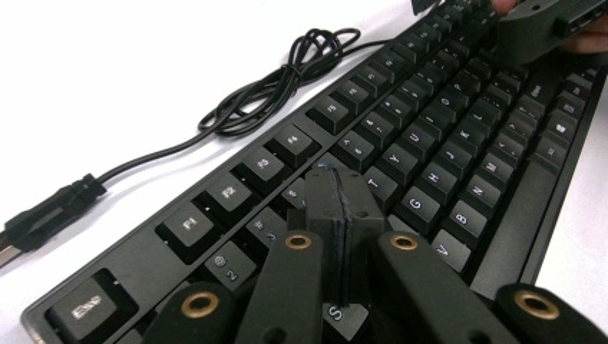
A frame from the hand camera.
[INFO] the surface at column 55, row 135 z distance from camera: 15.1 centimetres.
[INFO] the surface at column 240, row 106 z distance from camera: 17.6 centimetres.
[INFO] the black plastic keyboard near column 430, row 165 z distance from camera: 14.6 centimetres.
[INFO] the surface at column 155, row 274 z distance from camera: 10.4 centimetres.
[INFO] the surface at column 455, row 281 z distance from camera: 5.7 centimetres.
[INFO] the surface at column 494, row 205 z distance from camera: 13.9 centimetres.
